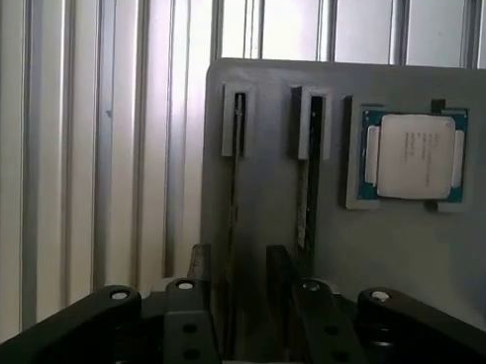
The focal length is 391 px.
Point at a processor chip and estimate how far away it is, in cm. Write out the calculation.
Position in the image: (417, 154)
Edge pixels: (361, 153), (463, 156)
Apparent size = sqrt((463 - 361)^2 + (156 - 153)^2) = 102 px
Actual size: about 5.2 cm
Depth = focal length * actual size / apparent size = 391 * 5.2 / 102 = 19.9 cm
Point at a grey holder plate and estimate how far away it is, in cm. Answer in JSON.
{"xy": [269, 141], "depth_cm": 20.6}
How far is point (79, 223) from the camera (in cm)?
21.4
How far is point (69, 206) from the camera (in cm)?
21.4
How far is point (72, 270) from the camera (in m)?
0.215
